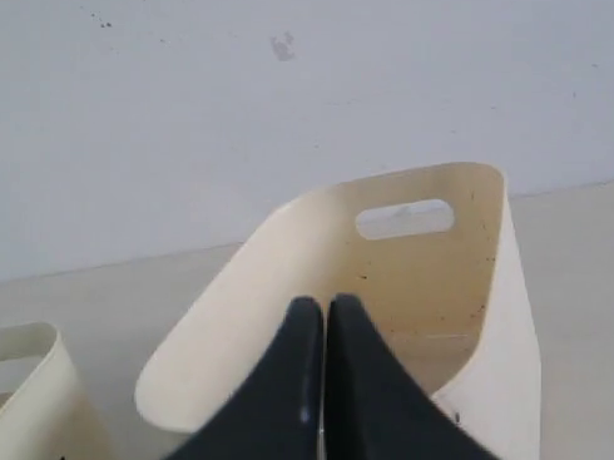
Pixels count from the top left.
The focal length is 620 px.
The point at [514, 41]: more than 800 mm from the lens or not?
No
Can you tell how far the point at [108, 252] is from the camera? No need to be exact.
That's 894 mm.
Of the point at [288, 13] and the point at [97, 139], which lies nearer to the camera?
The closer one is the point at [288, 13].
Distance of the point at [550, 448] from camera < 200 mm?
No
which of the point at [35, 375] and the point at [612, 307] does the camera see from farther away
I'd go with the point at [612, 307].
